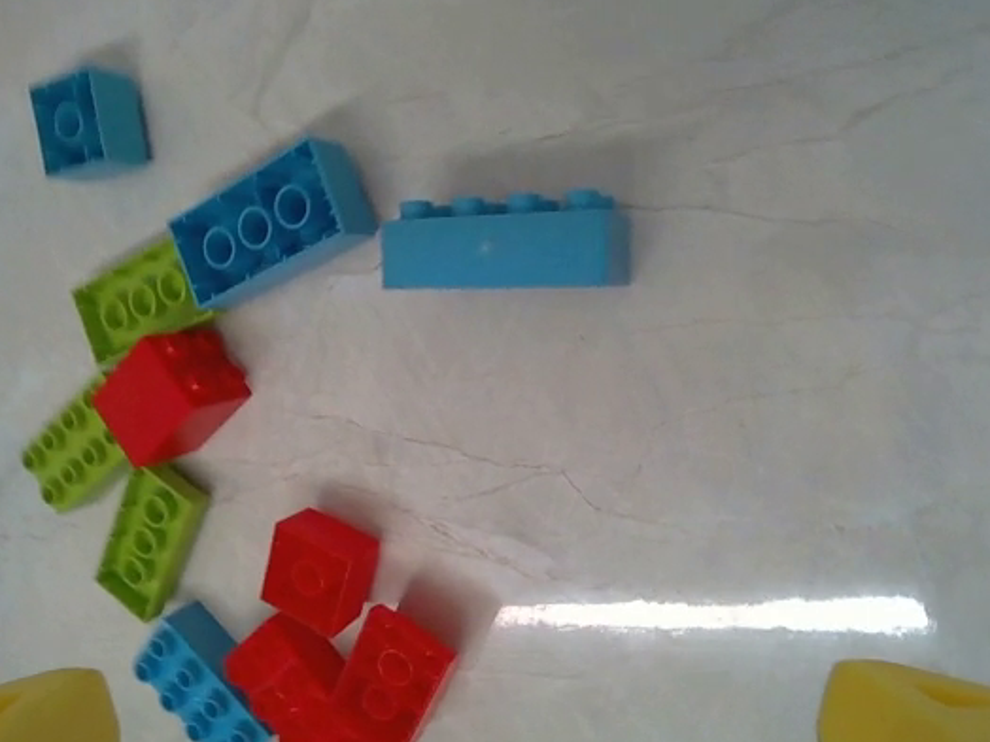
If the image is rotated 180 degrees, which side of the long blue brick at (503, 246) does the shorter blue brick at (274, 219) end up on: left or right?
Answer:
Right
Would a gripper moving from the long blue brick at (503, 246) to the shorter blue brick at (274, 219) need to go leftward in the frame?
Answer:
Yes
